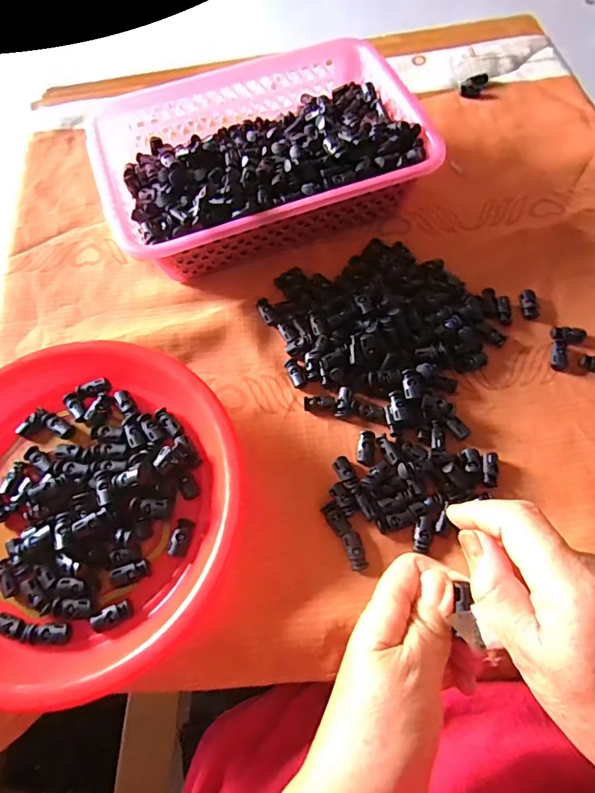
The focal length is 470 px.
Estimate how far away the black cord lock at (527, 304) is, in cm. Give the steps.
Edge pixels: (525, 289), (532, 320)
Actual span ≈ 3.0 cm
Span in pixels = √((532 - 525)² + (320 - 289)²) = 32 px
Depth = focal length · actual span / span in pixels = 470 · 3.0 / 32 = 44.1 cm
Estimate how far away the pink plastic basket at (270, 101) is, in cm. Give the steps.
Edge pixels: (104, 214), (424, 110)
Actual span ≈ 34.3 cm
Span in pixels = √((424 - 104)² + (214 - 110)²) = 336 px
Depth = focal length · actual span / span in pixels = 470 · 34.3 / 336 = 48.0 cm
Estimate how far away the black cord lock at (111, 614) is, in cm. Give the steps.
Edge pixels: (91, 628), (132, 605)
Actual span ≈ 3.2 cm
Span in pixels = √((132 - 91)² + (628 - 605)²) = 47 px
Depth = focal length · actual span / span in pixels = 470 · 3.2 / 47 = 32.0 cm
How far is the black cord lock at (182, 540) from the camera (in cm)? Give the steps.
Edge pixels: (187, 519), (175, 558)
Actual span ≈ 3.0 cm
Span in pixels = √((187 - 175)² + (558 - 519)²) = 41 px
Depth = focal length · actual span / span in pixels = 470 · 3.0 / 41 = 34.4 cm
